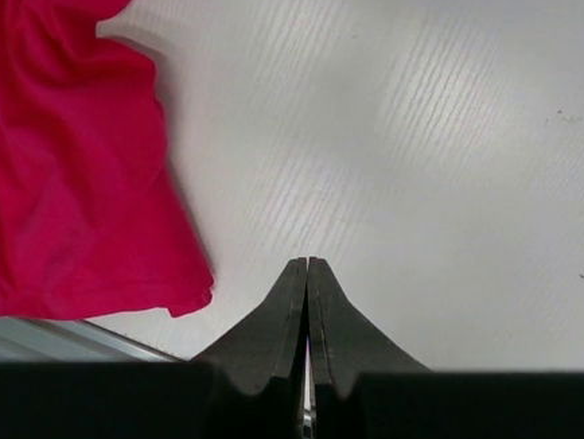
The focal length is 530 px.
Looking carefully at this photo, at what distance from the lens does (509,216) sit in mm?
326

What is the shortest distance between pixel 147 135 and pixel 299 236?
0.379ft

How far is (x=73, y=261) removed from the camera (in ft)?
1.137

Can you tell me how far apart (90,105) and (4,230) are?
0.378 ft

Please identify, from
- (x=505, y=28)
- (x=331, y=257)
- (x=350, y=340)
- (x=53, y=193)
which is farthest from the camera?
(x=331, y=257)

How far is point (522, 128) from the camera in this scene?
1.001 feet

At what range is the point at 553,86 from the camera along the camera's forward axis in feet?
0.968

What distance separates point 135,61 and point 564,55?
24.4 centimetres

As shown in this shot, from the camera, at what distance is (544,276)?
0.342 meters

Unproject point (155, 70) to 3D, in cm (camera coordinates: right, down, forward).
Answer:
(-7.9, -8.6, 30.6)

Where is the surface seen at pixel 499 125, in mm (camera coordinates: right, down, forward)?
(123, -56, 306)

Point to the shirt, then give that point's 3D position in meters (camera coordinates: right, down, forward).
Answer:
(55, 120), at (-0.138, -0.058, 0.310)

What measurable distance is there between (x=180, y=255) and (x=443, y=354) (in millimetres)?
197

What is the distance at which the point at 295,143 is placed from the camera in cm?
32.5

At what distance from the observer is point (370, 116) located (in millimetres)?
313

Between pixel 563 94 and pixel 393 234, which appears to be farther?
pixel 393 234

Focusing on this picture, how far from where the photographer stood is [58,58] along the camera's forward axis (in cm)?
29.9

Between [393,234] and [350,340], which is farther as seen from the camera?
[393,234]
